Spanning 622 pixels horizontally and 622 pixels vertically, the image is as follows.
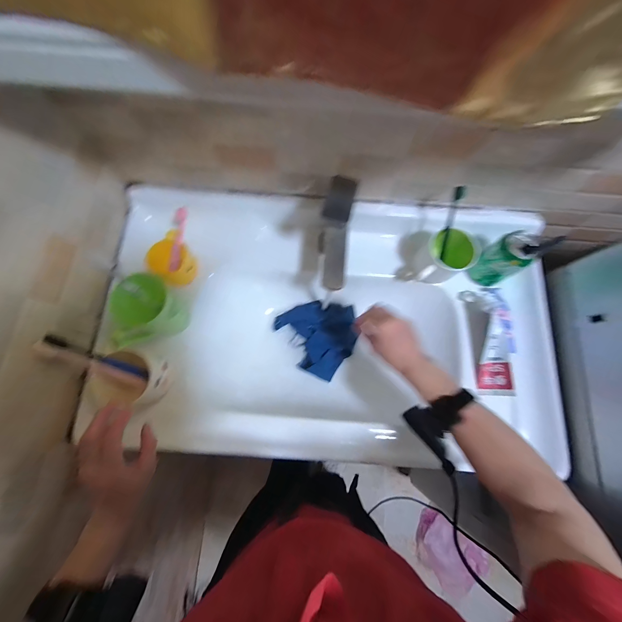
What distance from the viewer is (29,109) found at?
0.33 metres

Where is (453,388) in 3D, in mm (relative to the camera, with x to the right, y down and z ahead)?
(187, 102, 366)

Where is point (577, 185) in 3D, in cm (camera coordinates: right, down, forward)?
(43.8, -20.6, 45.6)

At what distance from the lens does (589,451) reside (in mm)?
429

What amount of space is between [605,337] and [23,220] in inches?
32.61

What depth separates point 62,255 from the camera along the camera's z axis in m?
0.39

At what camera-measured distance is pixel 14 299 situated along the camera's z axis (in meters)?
0.34

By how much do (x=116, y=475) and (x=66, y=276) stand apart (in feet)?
0.95

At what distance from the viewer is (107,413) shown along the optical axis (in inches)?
13.35

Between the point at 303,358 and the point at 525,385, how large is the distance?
16.78 inches

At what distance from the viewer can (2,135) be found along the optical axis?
310 millimetres

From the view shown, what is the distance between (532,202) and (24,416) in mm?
842

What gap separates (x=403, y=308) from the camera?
2.035 feet

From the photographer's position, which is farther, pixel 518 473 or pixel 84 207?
pixel 84 207

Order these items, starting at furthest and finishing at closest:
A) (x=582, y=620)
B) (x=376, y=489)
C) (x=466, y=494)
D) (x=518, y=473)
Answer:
(x=376, y=489), (x=466, y=494), (x=518, y=473), (x=582, y=620)

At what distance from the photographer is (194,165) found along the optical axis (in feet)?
1.66

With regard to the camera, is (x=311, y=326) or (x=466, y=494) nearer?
(x=311, y=326)

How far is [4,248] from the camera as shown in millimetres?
325

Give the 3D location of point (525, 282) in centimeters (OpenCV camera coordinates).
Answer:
(42.0, -5.5, 54.3)

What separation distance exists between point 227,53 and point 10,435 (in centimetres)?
48.4

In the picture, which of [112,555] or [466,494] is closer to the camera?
[112,555]

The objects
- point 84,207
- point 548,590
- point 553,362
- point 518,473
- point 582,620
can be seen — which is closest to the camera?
point 582,620

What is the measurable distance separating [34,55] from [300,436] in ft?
1.69
